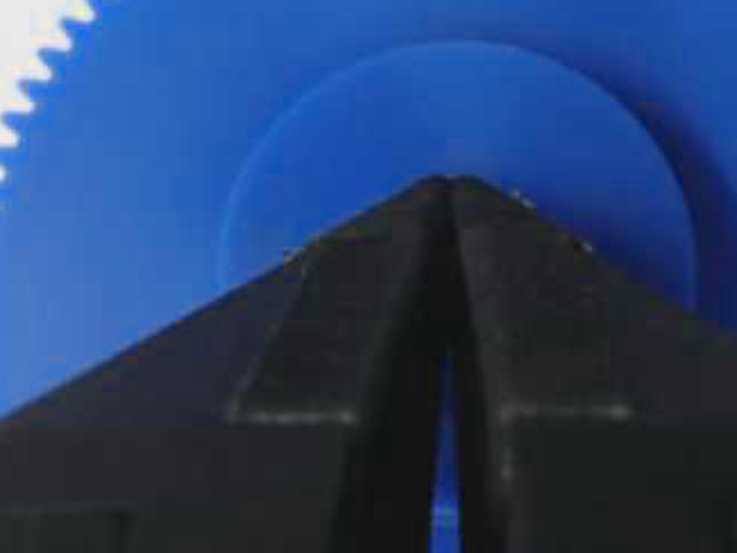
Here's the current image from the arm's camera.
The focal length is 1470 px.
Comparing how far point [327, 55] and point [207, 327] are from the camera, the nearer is point [207, 327].
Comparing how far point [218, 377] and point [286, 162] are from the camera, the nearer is point [218, 377].
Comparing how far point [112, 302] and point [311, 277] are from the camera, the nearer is point [311, 277].
